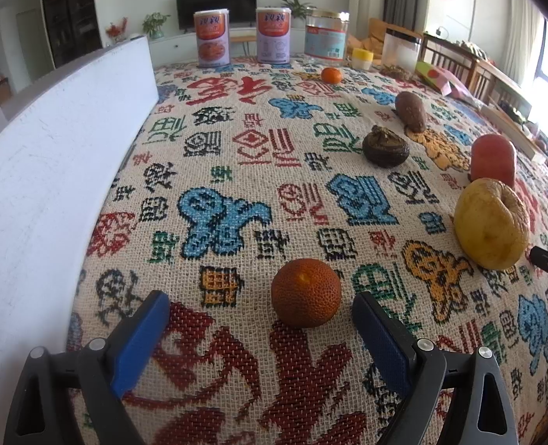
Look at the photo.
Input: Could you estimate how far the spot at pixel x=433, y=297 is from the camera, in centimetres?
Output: 12
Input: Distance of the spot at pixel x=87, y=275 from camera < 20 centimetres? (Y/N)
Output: Y
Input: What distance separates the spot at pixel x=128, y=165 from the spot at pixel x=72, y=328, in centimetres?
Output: 14
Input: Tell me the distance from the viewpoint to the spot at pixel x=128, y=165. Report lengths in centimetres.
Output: 18
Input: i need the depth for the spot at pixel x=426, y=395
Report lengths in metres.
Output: 0.04
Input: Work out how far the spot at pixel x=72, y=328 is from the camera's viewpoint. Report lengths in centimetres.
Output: 9
